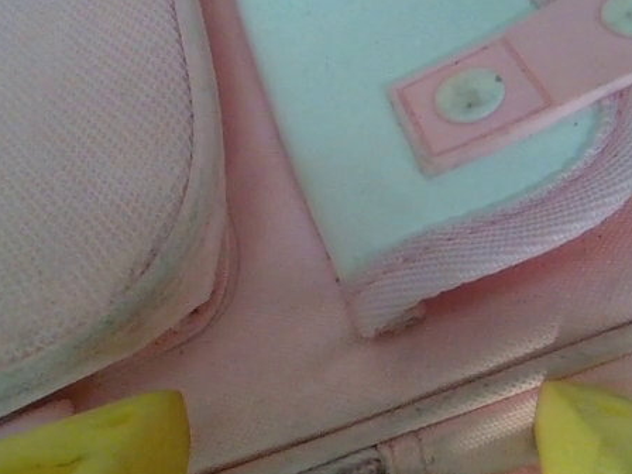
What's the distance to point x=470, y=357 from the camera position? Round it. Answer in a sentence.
That's 4 in.
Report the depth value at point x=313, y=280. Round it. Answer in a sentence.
I'd estimate 5 in.
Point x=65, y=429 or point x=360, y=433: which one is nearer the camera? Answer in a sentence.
Point x=65, y=429 is nearer.
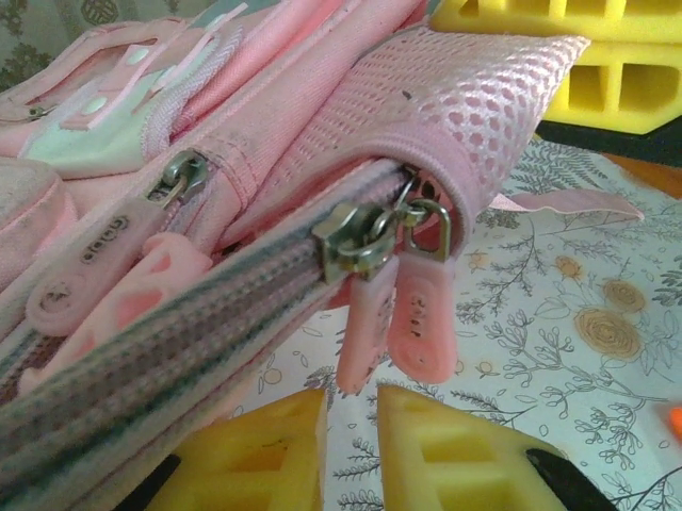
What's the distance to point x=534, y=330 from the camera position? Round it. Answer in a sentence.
That's 10 in.
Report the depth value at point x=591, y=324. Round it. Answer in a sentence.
I'd estimate 10 in.
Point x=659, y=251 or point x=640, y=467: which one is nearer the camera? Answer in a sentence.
Point x=640, y=467 is nearer.
